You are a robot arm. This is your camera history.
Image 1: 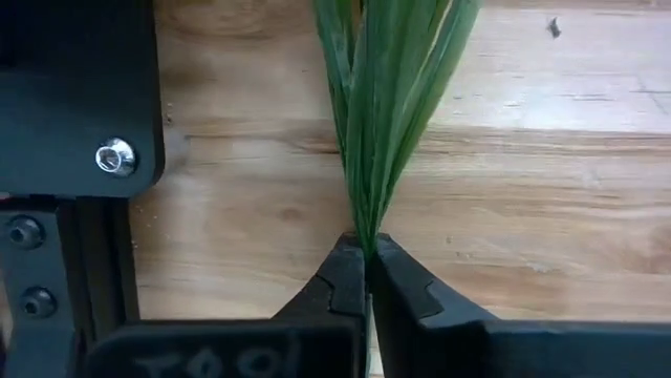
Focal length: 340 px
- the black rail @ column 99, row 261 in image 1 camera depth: 9.7 centimeters
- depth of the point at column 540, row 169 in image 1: 9.5 centimeters
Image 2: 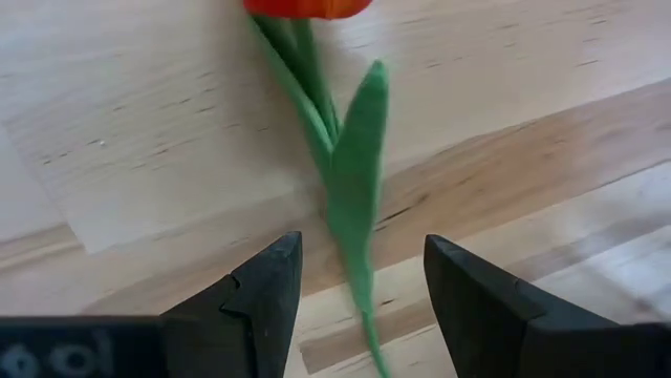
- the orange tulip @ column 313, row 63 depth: 9.1 centimeters
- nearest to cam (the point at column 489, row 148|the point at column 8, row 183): the point at column 8, row 183
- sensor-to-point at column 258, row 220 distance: 10.9 centimeters
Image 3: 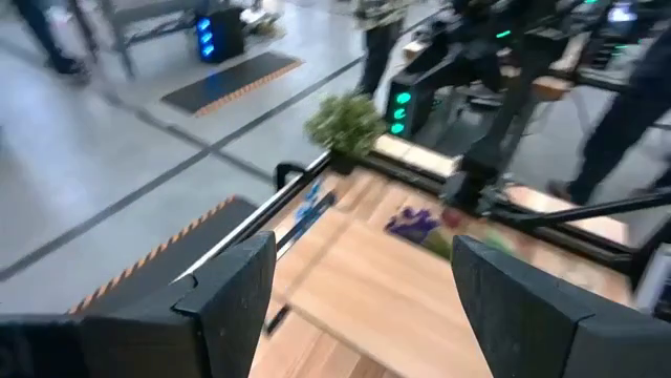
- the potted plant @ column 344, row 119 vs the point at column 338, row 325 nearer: the point at column 338, row 325
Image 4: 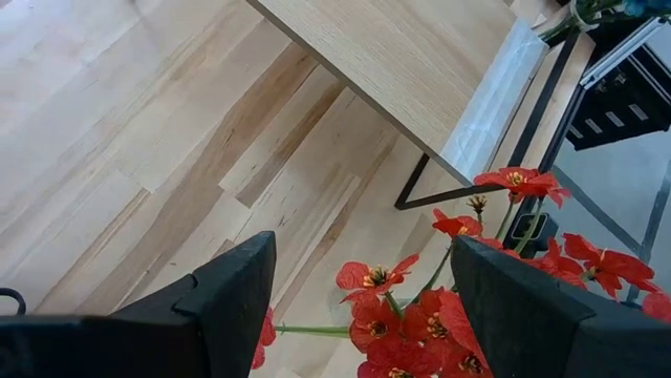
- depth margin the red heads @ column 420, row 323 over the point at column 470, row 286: 6.2 centimeters
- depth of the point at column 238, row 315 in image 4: 7.3 centimeters
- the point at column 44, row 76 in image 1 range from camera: 7.6 centimeters
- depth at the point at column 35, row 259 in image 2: 9.3 centimeters
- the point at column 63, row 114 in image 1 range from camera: 7.9 centimeters
